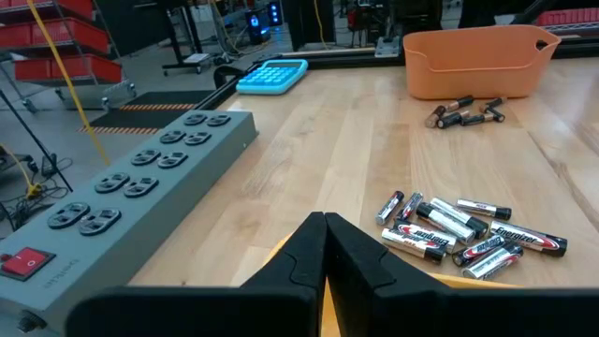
**Question:** I need the distance from the fingertips to the thinner battery at 421,247. (in centimetres)
**Answer:** 15.5 centimetres.

**Question:** Does the silver cylindrical battery at 427,212 lie left or right of the jaws?
**Answer:** Easy: right.

**Question:** Determine if the end effector, advanced 30 centimetres along its pointing direction, would still be short of the silver cylindrical battery at 427,212. Answer yes or no.
**Answer:** No

